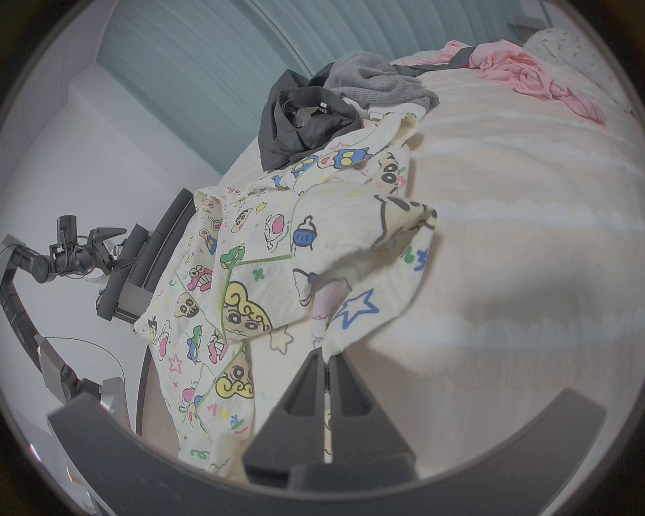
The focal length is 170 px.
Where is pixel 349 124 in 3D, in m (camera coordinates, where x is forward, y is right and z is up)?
(0.228, 0.042, 0.209)

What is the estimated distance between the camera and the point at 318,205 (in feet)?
0.280

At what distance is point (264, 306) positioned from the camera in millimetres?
107

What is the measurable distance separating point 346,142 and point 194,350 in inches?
11.42

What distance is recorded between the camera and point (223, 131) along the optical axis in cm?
140.9

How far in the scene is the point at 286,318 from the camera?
0.109 m

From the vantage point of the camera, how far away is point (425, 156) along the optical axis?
0.128m

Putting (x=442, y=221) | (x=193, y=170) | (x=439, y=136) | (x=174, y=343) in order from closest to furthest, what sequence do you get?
(x=442, y=221), (x=439, y=136), (x=174, y=343), (x=193, y=170)

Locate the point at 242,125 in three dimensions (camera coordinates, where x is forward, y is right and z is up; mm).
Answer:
(1344, -781, 1296)

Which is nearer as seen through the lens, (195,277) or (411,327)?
(411,327)

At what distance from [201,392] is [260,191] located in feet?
0.956

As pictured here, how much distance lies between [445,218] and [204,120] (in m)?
2.228

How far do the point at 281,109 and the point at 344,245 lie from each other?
28.3 centimetres

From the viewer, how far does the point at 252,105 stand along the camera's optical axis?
1153mm

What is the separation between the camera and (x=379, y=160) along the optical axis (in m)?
0.129

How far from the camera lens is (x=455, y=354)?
0.061 m

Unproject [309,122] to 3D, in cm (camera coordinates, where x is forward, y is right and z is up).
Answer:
(22.8, -2.0, 21.2)

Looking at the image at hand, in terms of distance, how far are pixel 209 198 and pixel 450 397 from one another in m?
0.484

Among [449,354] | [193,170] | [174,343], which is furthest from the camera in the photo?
[193,170]

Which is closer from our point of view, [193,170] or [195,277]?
[195,277]

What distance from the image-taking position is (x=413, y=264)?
0.271ft

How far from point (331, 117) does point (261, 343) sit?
309 mm

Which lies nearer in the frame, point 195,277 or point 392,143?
point 392,143
